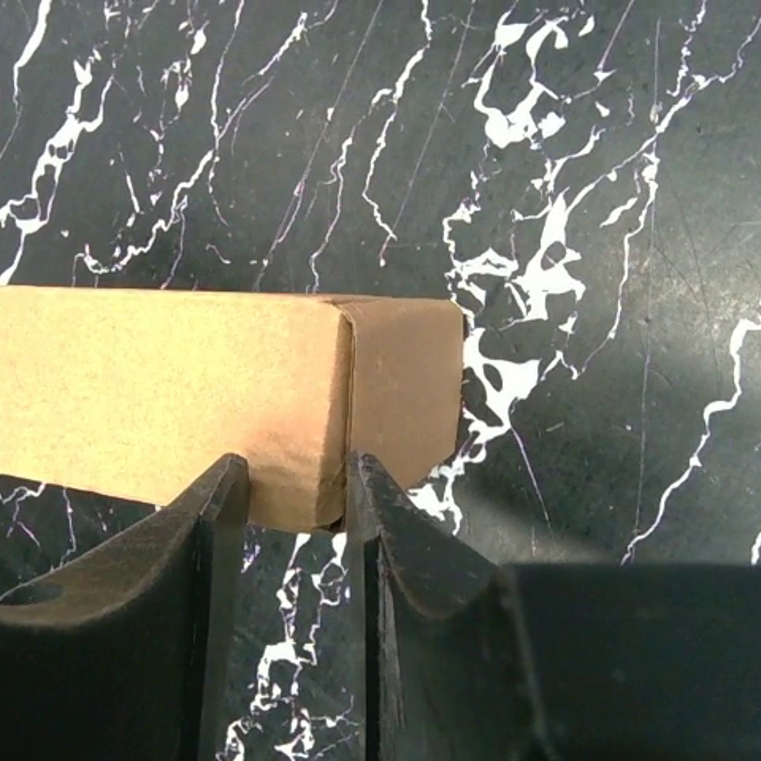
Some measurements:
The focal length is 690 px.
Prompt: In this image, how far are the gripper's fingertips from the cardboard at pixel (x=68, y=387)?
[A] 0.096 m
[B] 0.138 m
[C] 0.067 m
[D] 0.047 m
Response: [C]

